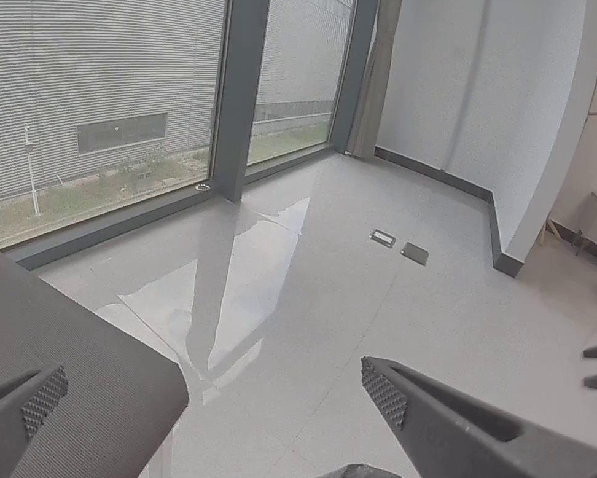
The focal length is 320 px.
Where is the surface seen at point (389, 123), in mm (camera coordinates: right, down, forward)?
(809, -951, 2672)

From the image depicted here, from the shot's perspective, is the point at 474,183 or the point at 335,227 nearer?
the point at 335,227

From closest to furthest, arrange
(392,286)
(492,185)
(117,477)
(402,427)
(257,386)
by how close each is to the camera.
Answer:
(402,427), (117,477), (257,386), (392,286), (492,185)

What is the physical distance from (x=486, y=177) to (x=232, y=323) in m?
2.50

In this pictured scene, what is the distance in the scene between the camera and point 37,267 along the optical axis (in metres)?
0.80

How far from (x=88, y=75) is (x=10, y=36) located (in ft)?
0.90

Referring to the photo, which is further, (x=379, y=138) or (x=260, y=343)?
(x=379, y=138)

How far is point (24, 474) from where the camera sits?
143 millimetres

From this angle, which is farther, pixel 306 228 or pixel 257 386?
pixel 306 228

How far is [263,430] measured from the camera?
66.8cm

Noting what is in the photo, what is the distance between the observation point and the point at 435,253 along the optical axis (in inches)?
62.40

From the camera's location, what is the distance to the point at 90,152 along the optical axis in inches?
34.28

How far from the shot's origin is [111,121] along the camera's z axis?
0.89 metres

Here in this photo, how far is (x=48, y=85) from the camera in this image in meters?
0.64

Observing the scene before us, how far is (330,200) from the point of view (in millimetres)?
1800

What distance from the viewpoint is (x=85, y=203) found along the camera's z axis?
3.065ft

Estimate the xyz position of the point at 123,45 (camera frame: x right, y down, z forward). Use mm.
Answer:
(-527, -625, 797)

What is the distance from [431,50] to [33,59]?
266.7 cm

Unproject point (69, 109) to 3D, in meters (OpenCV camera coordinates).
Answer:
(-0.666, -0.392, 0.733)

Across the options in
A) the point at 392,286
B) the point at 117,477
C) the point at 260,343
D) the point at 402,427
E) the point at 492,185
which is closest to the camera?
the point at 402,427

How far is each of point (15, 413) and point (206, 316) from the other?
881 millimetres

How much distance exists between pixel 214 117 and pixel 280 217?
1.835 ft

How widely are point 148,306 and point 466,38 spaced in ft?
9.15
